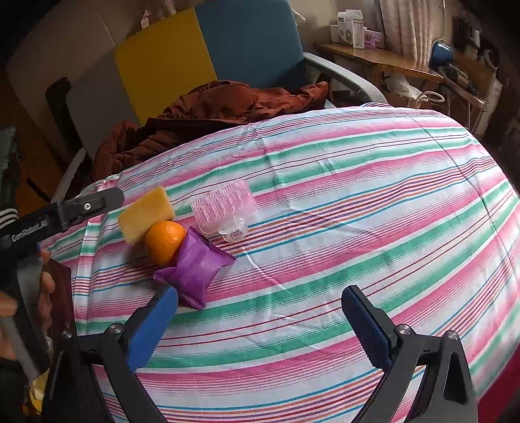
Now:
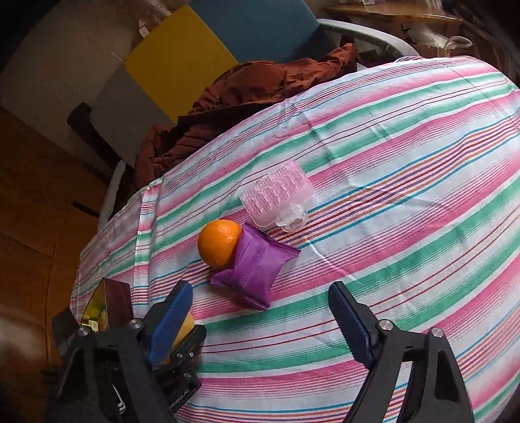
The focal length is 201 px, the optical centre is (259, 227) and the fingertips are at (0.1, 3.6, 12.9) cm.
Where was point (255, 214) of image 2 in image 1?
[201, 221]
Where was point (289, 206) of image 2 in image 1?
[232, 218]
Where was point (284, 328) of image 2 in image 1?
[218, 327]
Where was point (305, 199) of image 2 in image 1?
[247, 214]
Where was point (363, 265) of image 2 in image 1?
[292, 277]
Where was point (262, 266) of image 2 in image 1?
[202, 269]
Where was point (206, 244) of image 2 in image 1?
[152, 242]
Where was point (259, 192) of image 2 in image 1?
[208, 202]
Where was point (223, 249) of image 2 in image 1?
[168, 248]
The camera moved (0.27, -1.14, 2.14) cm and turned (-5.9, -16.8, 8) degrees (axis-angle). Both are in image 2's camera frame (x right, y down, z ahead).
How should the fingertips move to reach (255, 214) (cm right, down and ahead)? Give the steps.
Same point in image 1: (201, 221)
Lens distortion: small
Corrected for the turn = (201, 221) rotated by (5.9, 16.8, -8) degrees = (259, 205)
Parallax in y = 205 - 214 = -9 px, too small to triangulate
Depth ~ 19.1 cm
Right of the camera = (x - centre x) * depth / focal length = (255 - 259) * 19.1 / 201 = -0.4 cm
Down from the camera = (y - centre y) * depth / focal length = (214 - 227) * 19.1 / 201 = -1.2 cm
Offset = (right, down, depth) - fingertips = (-0.4, -1.2, 19.1) - (0.1, 3.6, 12.9) = (-0.5, -4.8, 6.2) cm
Would closing now pinch that exact spot? no
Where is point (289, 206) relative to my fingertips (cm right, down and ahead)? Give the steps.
Same point in image 1: (232, 218)
Lens distortion: small
Corrected for the turn = (232, 218) rotated by (5.9, 16.8, -8) degrees = (289, 197)
Parallax in y = 197 - 206 = -9 px, too small to triangulate
Depth ~ 18.0 cm
Right of the camera = (x - centre x) * depth / focal length = (289 - 259) * 18.0 / 201 = 2.7 cm
Down from the camera = (y - centre y) * depth / focal length = (206 - 227) * 18.0 / 201 = -1.9 cm
Offset = (right, down, depth) - fingertips = (2.7, -1.9, 18.0) - (0.1, 3.6, 12.9) = (2.6, -5.5, 5.1) cm
Would closing now pinch that exact spot? no
